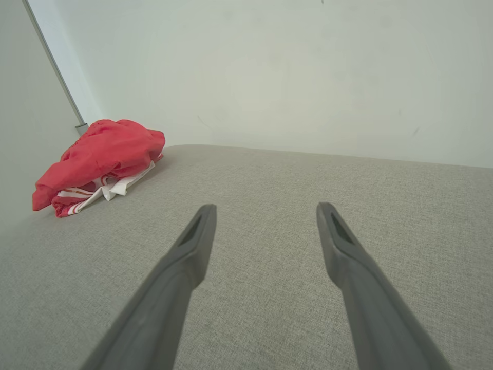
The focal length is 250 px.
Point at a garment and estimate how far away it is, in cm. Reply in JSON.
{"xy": [101, 159], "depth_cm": 38.0}
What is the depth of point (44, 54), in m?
0.83
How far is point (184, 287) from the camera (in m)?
0.08
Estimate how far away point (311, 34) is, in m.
0.51
